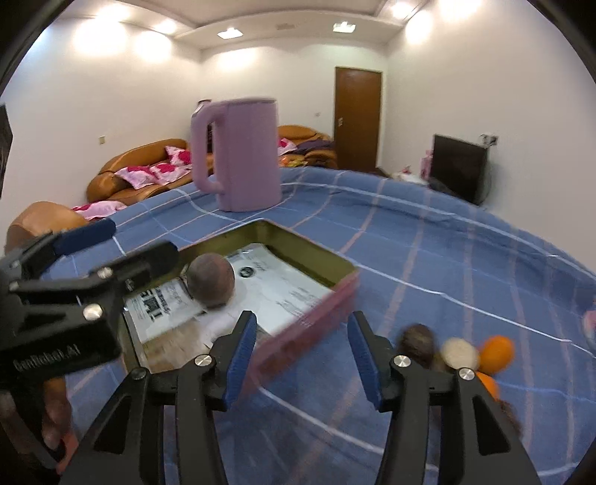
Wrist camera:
the spot at column 163, row 115 distance from viewpoint ... 2536mm
viewer distance to the spot at column 336, row 390 ... 144mm
the spot at column 336, row 172 depth ... 442mm
the spot at column 413, row 97 z distance from camera ... 2172mm
farthest of the spot at column 190, row 195 and the spot at column 173, row 112 ... The spot at column 173, row 112
lens-to-spot at column 214, row 227 distance ... 352mm
